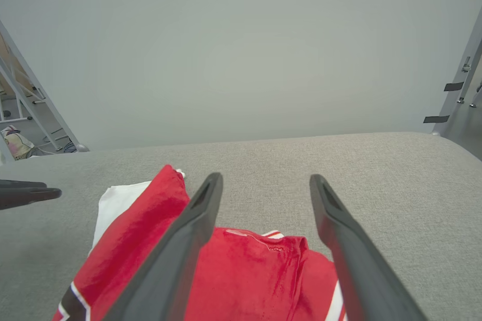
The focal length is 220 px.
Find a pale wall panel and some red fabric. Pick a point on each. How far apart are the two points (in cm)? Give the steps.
Pale wall panel: at (240, 67), depth ≈ 56.9 cm
Red fabric: at (249, 267), depth ≈ 19.9 cm
Gap across the image ≈ 34.2 cm
Depth gap = 56.9 − 19.9 = 37.0 cm
Total distance = √(gap across the image² + depth gap²) = √(34.2² + 37.0²) = 50.4 cm
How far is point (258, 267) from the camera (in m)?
0.199
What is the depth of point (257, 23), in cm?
50.5
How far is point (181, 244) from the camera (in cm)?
7.1
